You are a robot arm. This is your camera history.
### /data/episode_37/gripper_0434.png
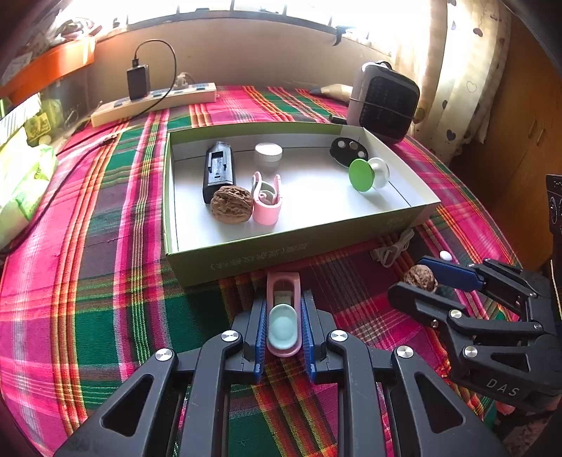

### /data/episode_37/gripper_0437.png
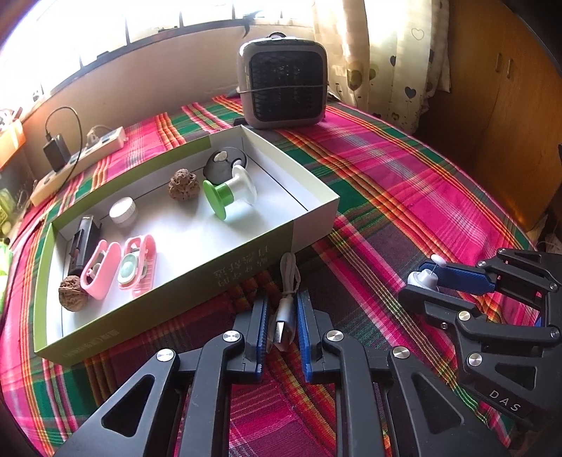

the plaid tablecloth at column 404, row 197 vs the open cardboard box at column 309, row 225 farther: The plaid tablecloth
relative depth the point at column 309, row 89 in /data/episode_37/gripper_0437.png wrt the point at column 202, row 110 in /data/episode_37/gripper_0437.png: -5.3 inches
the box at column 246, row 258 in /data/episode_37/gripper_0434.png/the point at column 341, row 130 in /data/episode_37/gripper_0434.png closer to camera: The box at column 246, row 258 in /data/episode_37/gripper_0434.png
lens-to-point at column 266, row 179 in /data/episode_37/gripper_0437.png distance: 7.7 inches
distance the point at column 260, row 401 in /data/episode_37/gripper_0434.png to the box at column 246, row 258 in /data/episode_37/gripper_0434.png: 3.1 inches
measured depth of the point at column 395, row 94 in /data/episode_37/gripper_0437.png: 23.6 inches
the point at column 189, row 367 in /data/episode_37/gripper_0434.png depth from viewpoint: 2.5 inches
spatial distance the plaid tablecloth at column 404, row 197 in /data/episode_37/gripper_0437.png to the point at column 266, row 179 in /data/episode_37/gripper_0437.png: 5.4 inches
